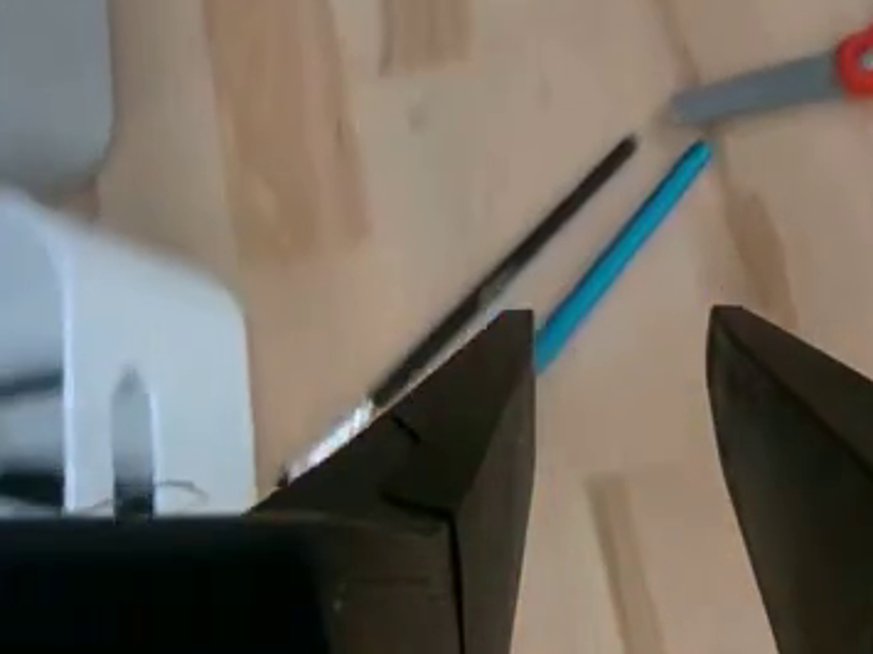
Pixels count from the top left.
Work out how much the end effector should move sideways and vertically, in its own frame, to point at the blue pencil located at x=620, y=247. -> The sideways and vertical offset from the gripper's axis to the blue pencil located at x=620, y=247 is 0.7 cm right and 3.0 cm down.
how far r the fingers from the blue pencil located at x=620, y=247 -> Measured at the fingertips, my distance to the blue pencil located at x=620, y=247 is 11.6 cm.
